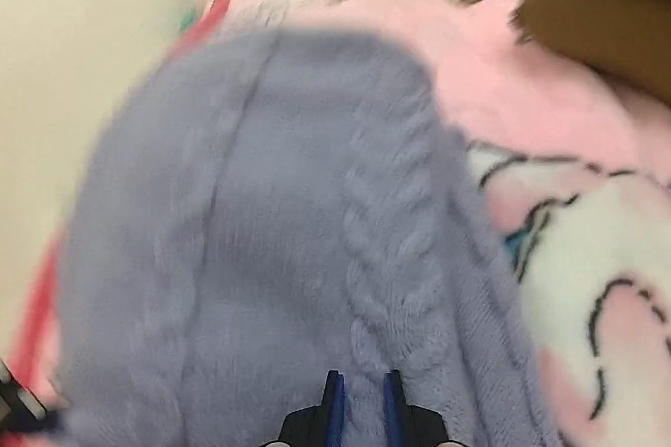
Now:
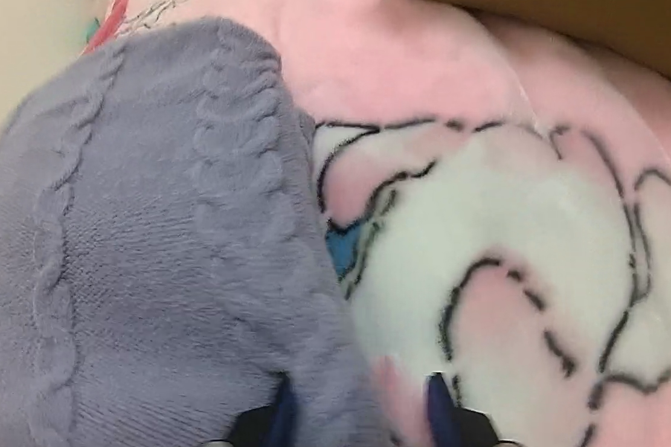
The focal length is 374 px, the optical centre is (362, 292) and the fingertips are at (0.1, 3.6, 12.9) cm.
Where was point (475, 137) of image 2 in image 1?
[610, 180]
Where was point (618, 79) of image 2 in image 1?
out of view
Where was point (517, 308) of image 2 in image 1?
[646, 319]
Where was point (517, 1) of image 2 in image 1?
[640, 71]
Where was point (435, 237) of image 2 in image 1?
[583, 255]
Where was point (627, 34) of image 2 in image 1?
out of view
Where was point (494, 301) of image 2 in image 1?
[628, 312]
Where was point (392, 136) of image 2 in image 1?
[540, 167]
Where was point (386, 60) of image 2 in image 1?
[526, 100]
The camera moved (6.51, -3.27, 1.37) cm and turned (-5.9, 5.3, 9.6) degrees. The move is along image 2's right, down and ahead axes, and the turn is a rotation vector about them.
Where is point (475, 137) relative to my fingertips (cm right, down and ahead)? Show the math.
Same point in image 1: (610, 180)
Lens distortion: too large to triangulate
Depth ≈ 18.4 cm
Right of the camera ≈ 6.1 cm
Down from the camera ≈ -8.4 cm
Offset = (right, down, depth) − fingertips = (6.1, -8.4, 18.4) − (0.1, 3.6, 12.9) = (6.0, -12.0, 5.5) cm
Between the fingers? no
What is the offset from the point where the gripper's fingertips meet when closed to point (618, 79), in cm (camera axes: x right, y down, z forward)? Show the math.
Same point in image 1: out of view, so can't triangulate
Depth ≈ 16.7 cm
Right of the camera ≈ 16.4 cm
Down from the camera ≈ -13.7 cm
Offset = (right, down, depth) − fingertips = (16.4, -13.7, 16.7) − (0.1, 3.6, 12.9) = (16.3, -17.3, 3.8) cm
Between the fingers? no
